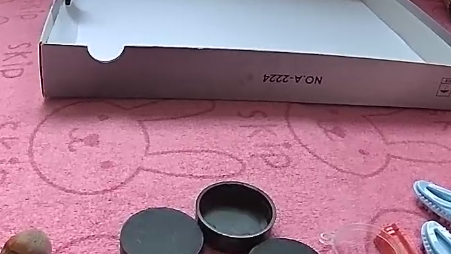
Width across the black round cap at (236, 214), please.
around 3.4 centimetres
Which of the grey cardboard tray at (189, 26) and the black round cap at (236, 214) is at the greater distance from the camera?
the grey cardboard tray
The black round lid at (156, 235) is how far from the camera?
around 19.6 centimetres
